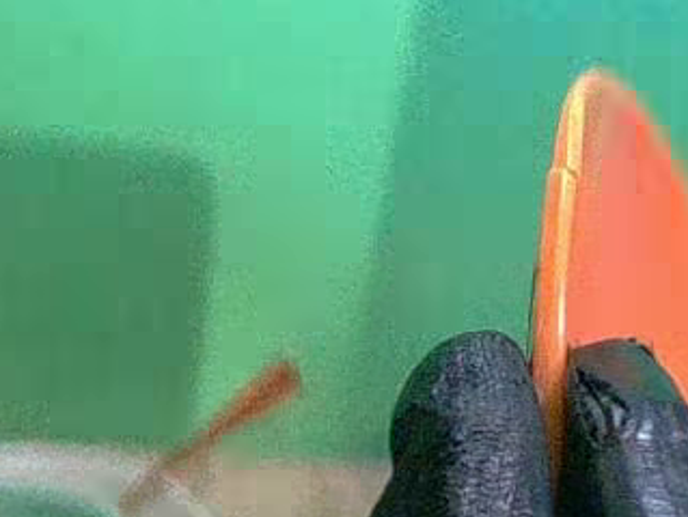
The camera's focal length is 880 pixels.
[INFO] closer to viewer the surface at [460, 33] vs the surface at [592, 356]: the surface at [592, 356]
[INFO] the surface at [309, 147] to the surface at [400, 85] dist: 0.056 m
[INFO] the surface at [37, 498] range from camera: 0.356 m
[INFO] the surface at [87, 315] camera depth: 0.488 m
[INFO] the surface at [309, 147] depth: 0.462 m
